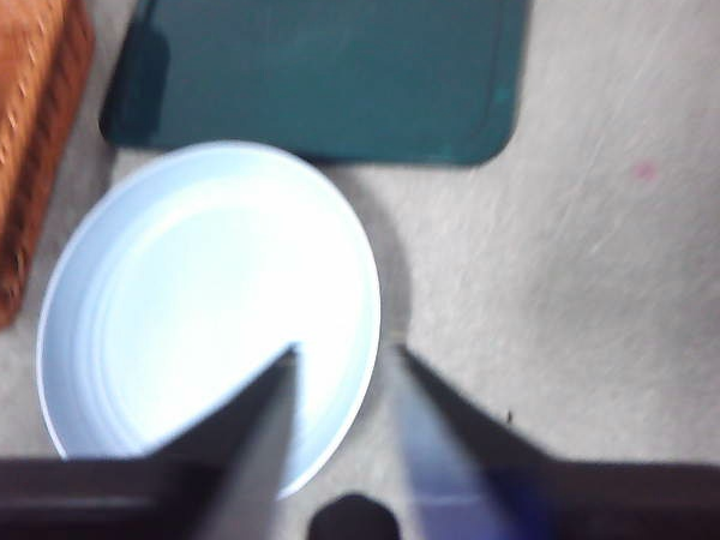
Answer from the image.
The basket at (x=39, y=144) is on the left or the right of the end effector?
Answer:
left
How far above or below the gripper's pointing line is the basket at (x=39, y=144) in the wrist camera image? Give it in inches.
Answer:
0.5 up
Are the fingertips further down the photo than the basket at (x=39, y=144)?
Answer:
yes
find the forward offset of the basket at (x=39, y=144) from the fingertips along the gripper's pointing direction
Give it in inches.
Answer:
9.1
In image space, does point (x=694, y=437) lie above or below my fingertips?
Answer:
below
